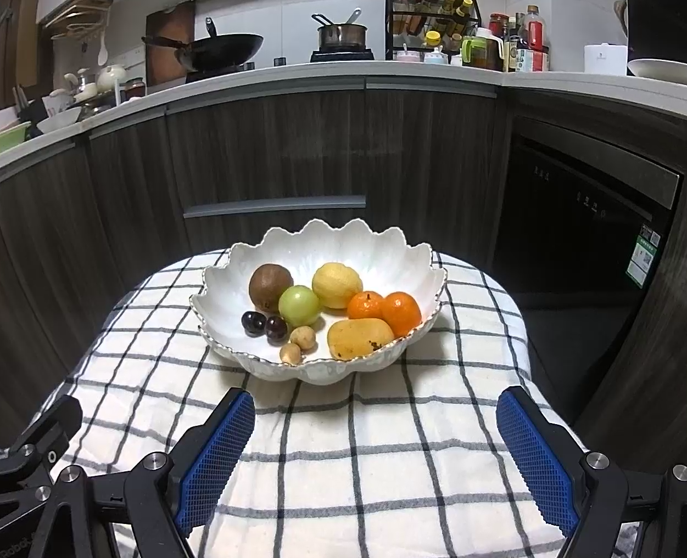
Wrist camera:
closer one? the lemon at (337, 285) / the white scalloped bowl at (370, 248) the lemon
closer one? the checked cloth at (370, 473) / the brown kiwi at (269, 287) the checked cloth
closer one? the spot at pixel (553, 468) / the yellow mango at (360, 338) the spot at pixel (553, 468)
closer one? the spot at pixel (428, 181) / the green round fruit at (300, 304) the green round fruit at (300, 304)
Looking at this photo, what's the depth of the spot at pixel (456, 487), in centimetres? 21.7 cm
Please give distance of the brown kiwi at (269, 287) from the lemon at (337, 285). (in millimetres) 79 mm
